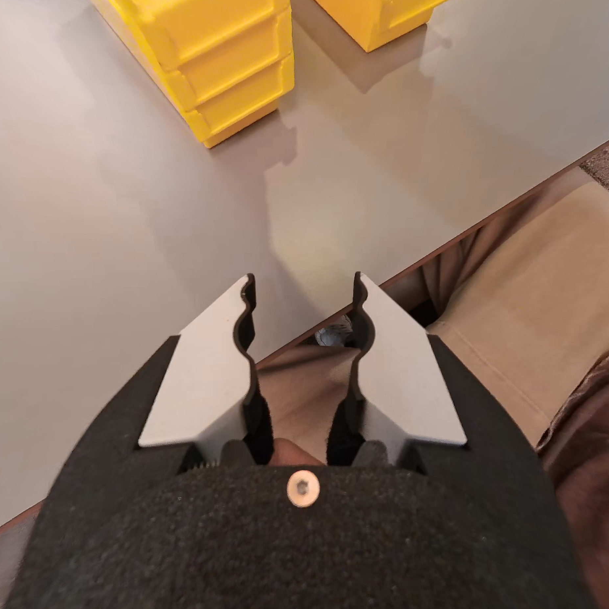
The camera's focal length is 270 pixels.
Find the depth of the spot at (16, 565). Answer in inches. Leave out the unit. 8.8
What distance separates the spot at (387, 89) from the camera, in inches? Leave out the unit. 10.1
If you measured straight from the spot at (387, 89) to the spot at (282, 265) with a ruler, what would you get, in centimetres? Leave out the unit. 20.9
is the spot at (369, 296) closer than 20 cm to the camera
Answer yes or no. Yes
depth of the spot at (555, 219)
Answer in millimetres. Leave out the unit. 257
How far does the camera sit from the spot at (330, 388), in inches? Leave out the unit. 9.8
